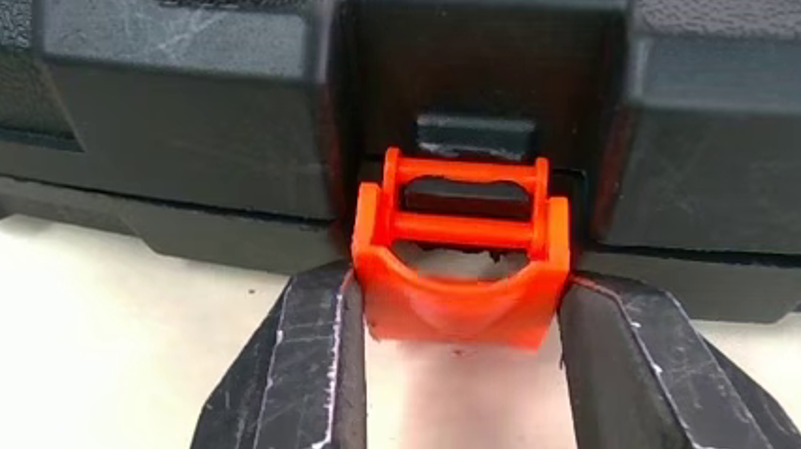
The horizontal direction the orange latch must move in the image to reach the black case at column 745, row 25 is right.
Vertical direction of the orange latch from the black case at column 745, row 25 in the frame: down
